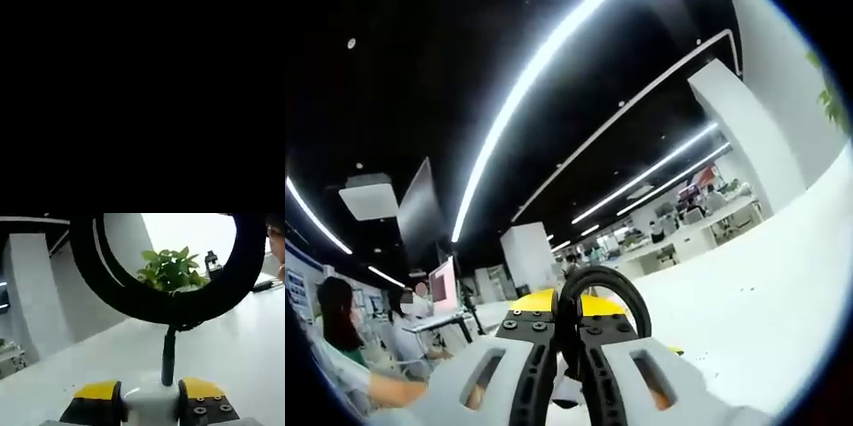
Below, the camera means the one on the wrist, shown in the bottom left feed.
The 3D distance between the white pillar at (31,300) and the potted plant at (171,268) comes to 2490 millimeters.
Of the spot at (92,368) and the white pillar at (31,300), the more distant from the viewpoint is the white pillar at (31,300).
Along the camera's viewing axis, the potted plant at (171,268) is 798 millimeters out.
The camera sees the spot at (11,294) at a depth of 2349 millimeters.
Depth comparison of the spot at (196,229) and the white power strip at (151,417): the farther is the spot at (196,229).
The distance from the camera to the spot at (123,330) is 963 millimeters.
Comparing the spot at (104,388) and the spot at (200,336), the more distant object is the spot at (200,336).
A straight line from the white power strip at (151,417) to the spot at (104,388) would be 33 millimeters long.
